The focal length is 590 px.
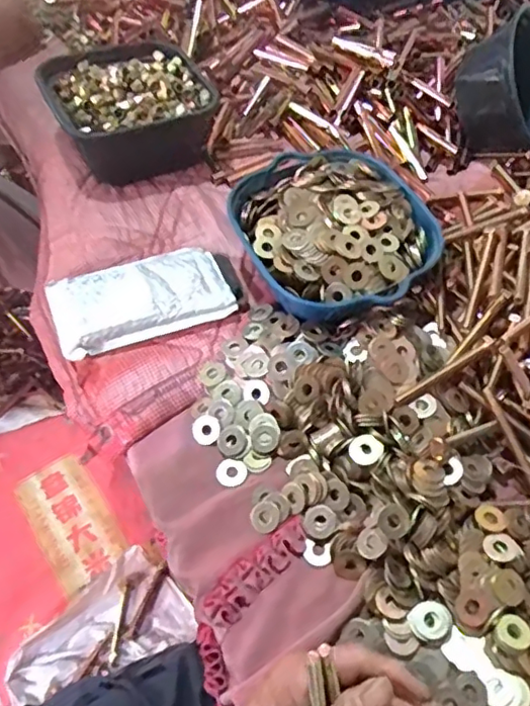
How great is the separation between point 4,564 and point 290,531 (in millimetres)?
628

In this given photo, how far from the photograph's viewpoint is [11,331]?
3.497 feet

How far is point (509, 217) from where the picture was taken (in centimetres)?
59.3

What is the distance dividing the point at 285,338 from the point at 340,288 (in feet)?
0.22

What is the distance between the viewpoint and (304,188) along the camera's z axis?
0.58m

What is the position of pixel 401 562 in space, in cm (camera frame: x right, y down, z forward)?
(10.3, 15.9, 44.2)

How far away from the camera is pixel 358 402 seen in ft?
1.63

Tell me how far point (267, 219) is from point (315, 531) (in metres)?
0.29

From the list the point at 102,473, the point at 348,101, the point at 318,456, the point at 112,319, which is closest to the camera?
the point at 318,456

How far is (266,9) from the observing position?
30.96 inches

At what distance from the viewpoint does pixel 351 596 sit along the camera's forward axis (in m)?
0.44

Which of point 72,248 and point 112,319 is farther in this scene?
point 72,248

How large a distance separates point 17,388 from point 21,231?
34.3cm

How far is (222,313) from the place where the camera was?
569 millimetres

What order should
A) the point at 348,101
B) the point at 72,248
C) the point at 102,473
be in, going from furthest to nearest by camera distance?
the point at 102,473, the point at 348,101, the point at 72,248

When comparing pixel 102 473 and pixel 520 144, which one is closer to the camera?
pixel 520 144

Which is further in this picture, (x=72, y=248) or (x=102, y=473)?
(x=102, y=473)

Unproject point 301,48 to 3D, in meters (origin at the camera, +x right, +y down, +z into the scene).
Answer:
(0.051, -0.413, 0.791)

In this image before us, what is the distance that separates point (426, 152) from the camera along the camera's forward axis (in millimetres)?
728

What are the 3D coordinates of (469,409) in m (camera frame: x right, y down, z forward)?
(0.183, 0.050, 0.516)

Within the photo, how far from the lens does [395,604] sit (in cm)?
43.3

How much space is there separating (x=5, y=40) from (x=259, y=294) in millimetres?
570

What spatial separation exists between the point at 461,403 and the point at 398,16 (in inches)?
23.13
